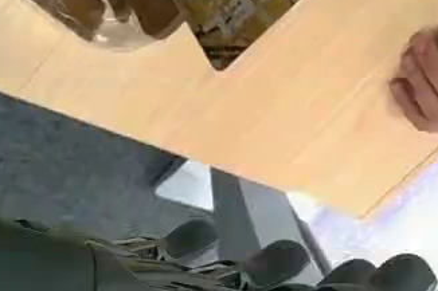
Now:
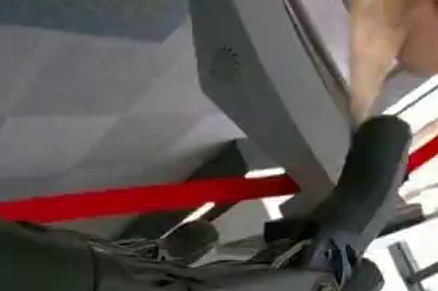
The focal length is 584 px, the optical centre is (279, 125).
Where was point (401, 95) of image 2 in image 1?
out of view
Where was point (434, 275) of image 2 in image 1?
out of view
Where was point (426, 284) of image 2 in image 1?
out of view
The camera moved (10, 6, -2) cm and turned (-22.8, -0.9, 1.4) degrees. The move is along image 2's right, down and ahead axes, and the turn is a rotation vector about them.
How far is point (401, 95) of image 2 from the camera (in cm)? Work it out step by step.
In image 1: out of view, so can't triangulate
Depth by eye ≈ 368.9 cm
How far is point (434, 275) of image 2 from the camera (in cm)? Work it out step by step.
In image 1: out of view, so can't triangulate
Depth by eye ≈ 380.1 cm
